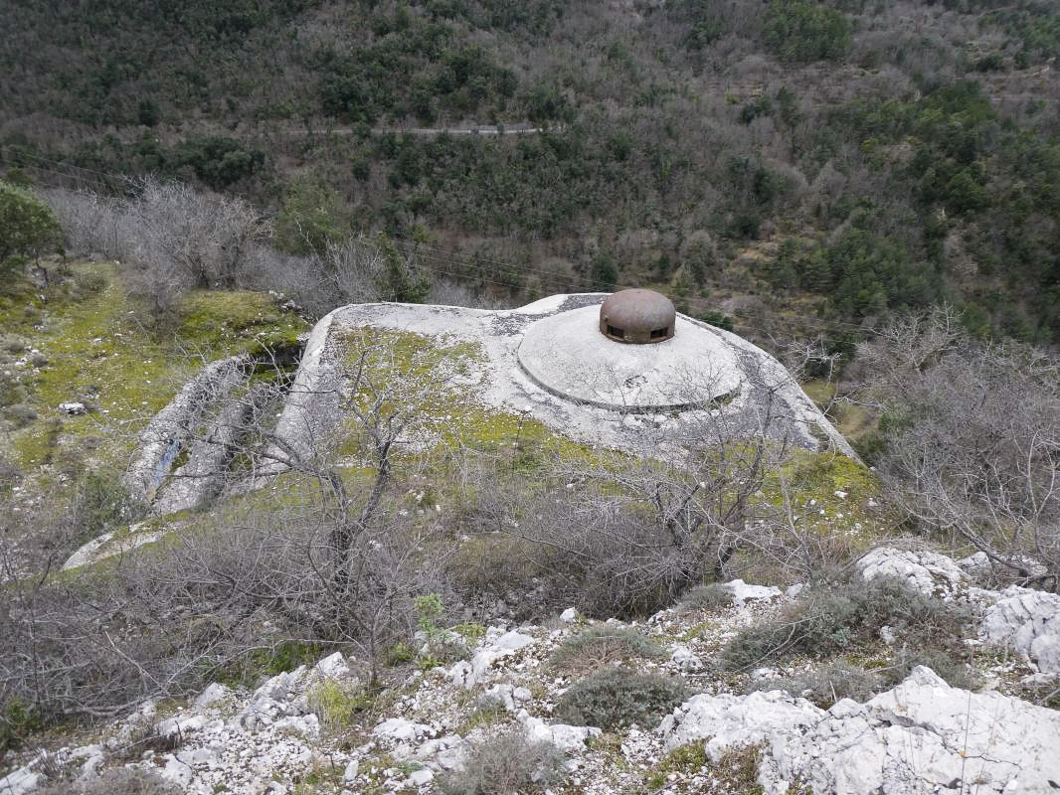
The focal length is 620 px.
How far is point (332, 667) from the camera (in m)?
5.863
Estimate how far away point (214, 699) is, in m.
5.664
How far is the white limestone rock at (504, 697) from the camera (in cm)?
504.7
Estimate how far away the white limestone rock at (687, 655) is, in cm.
536.3
